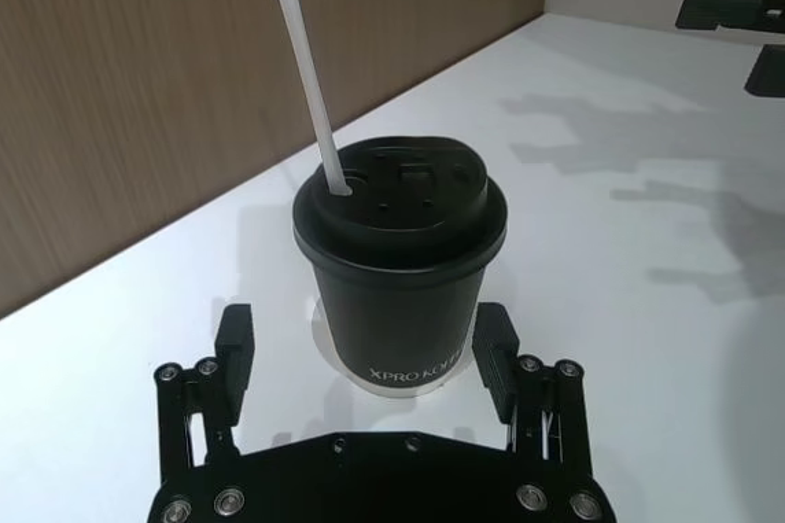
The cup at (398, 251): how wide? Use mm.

80 millimeters

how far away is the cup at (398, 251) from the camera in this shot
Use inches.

8.1 inches

